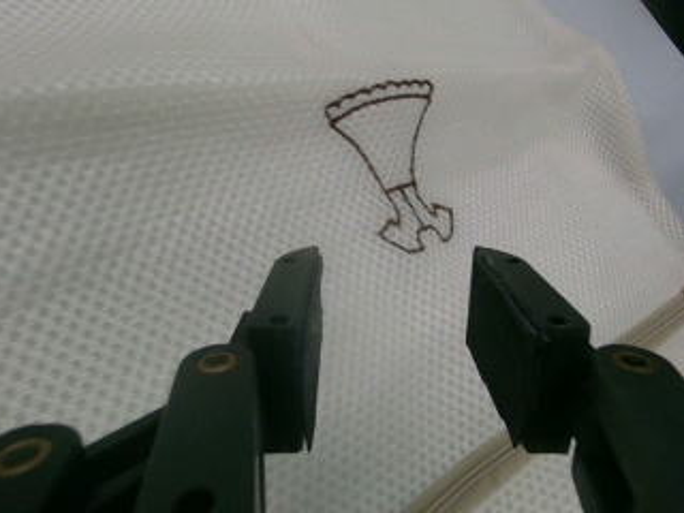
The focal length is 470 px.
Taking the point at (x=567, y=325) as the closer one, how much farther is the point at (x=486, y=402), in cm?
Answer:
Around 10.8cm, I think.
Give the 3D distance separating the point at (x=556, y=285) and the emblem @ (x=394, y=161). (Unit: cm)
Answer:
It's about 9.8cm.
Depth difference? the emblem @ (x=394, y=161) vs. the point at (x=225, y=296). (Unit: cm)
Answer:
By about 4.7cm.
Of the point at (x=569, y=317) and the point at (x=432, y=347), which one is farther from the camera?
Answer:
Farther: the point at (x=432, y=347)
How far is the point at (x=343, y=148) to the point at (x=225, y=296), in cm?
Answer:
About 7.9cm, straight-line.
